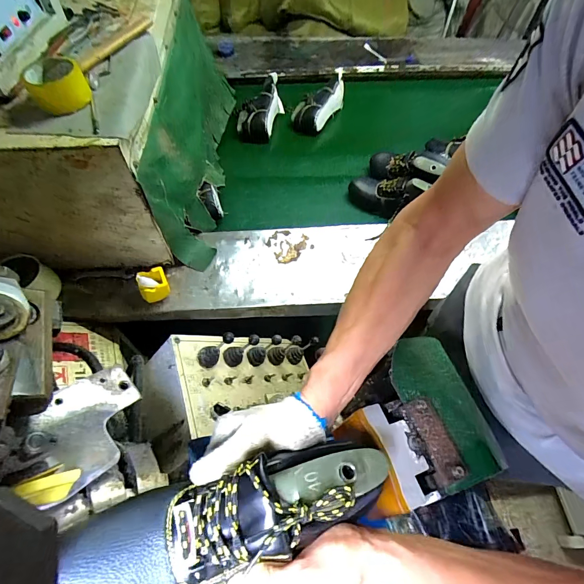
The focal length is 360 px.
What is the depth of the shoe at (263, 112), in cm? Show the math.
Opposite edges: (278, 75), (241, 140)
True span across the view ≈ 26.0 cm
Span in the image = sqrt((278 - 241)^2 + (140 - 75)^2) = 75 px
Depth = focal length * true span / span in the image = 360 * 26.0 / 75 = 124.8 cm
